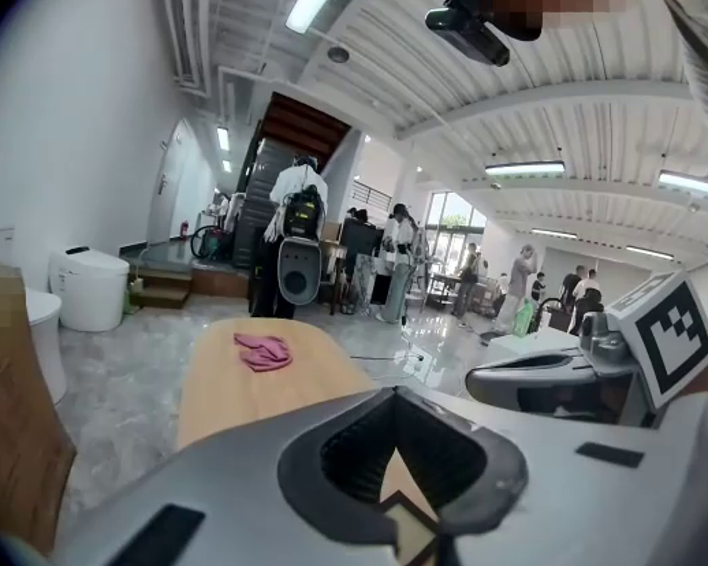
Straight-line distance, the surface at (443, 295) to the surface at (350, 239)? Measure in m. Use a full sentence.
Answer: distance from the surface at (443, 295) to the surface at (350, 239) is roughly 2.28m
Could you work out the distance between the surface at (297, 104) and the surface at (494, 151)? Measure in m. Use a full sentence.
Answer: The estimated distance from the surface at (494, 151) to the surface at (297, 104) is 2.89m.
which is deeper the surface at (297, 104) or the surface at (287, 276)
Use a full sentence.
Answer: Depth comparison of the surface at (297, 104) and the surface at (287, 276): the farther is the surface at (297, 104).
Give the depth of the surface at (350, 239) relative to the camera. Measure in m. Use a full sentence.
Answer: From the lens, the surface at (350, 239) is about 3.05m away.
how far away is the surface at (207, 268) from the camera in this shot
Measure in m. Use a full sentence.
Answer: Measured from the camera, the surface at (207, 268) is 2.12m away.
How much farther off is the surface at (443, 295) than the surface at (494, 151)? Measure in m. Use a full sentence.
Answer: The camera's distance to the surface at (443, 295) is greater than its distance to the surface at (494, 151) by 1.64m.
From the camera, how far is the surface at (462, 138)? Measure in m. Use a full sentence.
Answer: The range from the camera to the surface at (462, 138) is 2.22m.
